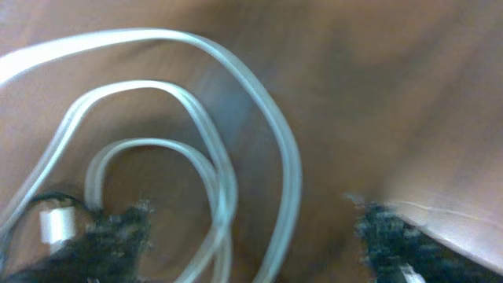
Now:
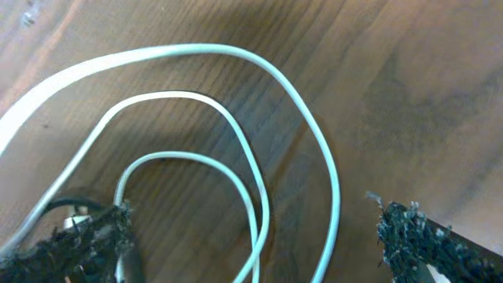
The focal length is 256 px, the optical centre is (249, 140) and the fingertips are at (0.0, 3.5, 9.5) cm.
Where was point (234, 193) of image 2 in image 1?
[197, 173]
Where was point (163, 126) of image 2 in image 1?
[133, 115]
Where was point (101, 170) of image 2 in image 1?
[79, 164]
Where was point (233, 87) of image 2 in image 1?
[196, 72]
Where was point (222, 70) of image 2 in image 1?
[183, 56]
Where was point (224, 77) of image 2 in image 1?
[186, 63]
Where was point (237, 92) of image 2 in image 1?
[199, 77]
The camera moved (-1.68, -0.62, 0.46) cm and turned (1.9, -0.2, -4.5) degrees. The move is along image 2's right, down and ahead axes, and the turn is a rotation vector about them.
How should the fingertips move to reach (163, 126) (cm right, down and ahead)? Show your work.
In image 1: (133, 115)
Lens distortion: small
Without the rotation = (133, 115) rotated by (-1.9, 0.2, 4.5) degrees = (136, 115)
Disparity in x = 136 - 163 = -27 px
Pixels from centre = 136 - 249 = -113 px
Depth = (focal length · move right - pixels from centre · move ahead) / disparity = (256 · (-1.68) - (-113) · 0.46) / (-27) = (-430.08 - (-51.98)) / (-27) = -378.1 / (-27) = 14.0 cm
Right of the camera = (x - centre x) · depth / focal length = (163 - 249) · 14.0 / 256 = -4.7 cm
Down from the camera = (y - centre y) · depth / focal length = (126 - 140) · 14.0 / 256 = -0.8 cm
From the fingertips = (right, down, depth) - fingertips = (-4.7, -0.8, 14.0) - (0.0, 3.5, 9.5) = (-4.7, -4.3, 4.5) cm
Would closing now pinch that exact spot? no
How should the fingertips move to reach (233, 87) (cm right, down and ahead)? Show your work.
In image 1: (196, 72)
Lens distortion: small
Without the rotation = (196, 72) rotated by (-1.9, 0.2, 4.5) degrees = (202, 77)
Disparity in x = 202 - 233 = -31 px
Pixels from centre = 202 - 249 = -47 px
Depth = (focal length · move right - pixels from centre · move ahead) / disparity = (256 · (-1.68) - (-47) · 0.46) / (-31) = (-430.08 - (-21.62)) / (-31) = -408.46 / (-31) = 13.2 cm
Right of the camera = (x - centre x) · depth / focal length = (233 - 249) · 13.2 / 256 = -0.8 cm
Down from the camera = (y - centre y) · depth / focal length = (87 - 140) · 13.2 / 256 = -2.7 cm
From the fingertips = (right, down, depth) - fingertips = (-0.8, -2.7, 13.2) - (0.0, 3.5, 9.5) = (-0.8, -6.2, 3.7) cm
Would closing now pinch that exact spot? no
